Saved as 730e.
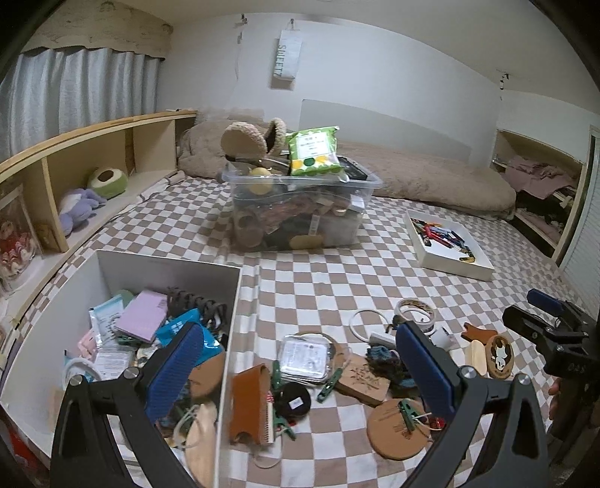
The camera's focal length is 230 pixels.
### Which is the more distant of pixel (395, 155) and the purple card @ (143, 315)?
pixel (395, 155)

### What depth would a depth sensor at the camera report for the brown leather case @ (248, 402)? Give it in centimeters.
22.5

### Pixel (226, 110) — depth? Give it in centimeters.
98.0

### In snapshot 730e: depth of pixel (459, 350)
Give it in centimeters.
33.9

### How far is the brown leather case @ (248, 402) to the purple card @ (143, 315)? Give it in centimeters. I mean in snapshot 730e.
18.5

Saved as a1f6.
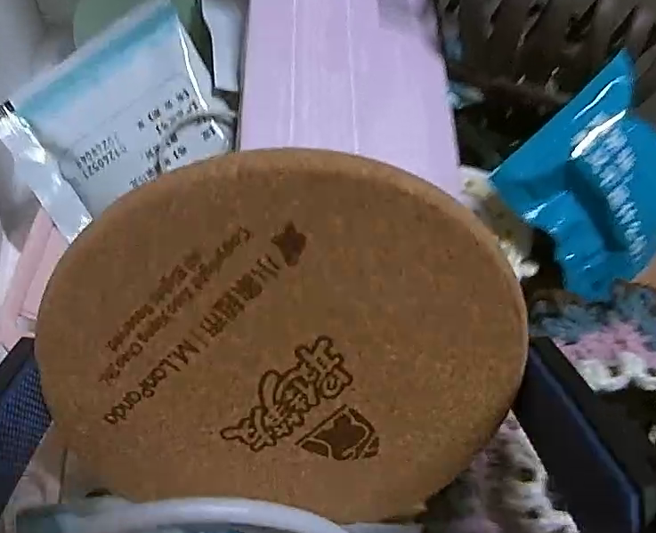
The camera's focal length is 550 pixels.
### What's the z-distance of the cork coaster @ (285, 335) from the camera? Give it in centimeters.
9.1

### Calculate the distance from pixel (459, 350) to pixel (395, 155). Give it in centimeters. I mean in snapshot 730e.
98.9

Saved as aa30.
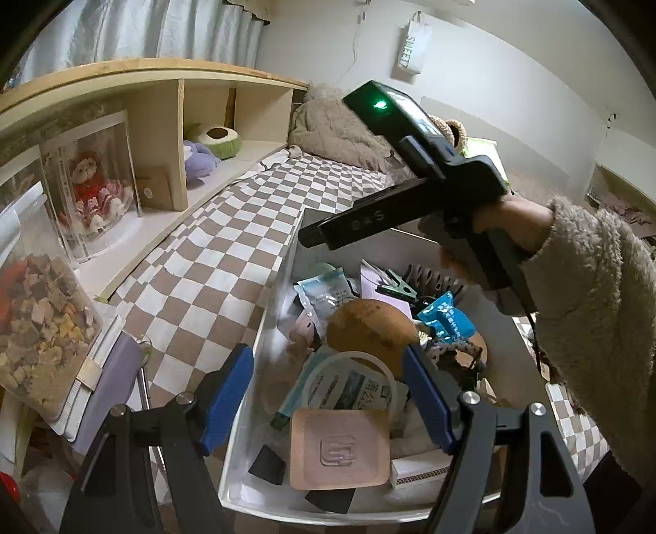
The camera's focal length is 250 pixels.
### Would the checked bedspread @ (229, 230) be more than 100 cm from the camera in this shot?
Nope

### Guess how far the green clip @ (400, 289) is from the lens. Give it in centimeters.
30.2

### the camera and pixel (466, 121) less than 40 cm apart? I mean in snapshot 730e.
Nope

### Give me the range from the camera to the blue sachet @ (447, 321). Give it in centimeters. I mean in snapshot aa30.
26.3

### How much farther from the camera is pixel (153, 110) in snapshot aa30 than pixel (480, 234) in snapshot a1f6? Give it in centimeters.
18.0

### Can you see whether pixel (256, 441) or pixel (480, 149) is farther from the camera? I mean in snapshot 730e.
pixel (480, 149)

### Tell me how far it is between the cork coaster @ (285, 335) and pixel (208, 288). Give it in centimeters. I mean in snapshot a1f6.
1.5

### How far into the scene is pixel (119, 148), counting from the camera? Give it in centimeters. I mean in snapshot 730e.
72.2

